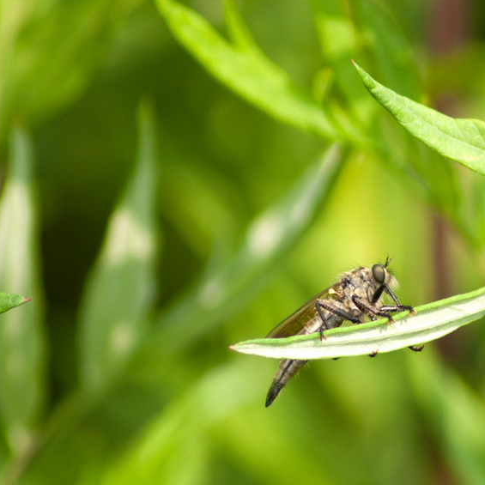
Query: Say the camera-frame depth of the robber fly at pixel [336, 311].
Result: about 0.140 m
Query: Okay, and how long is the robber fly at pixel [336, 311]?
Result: about 0.019 m
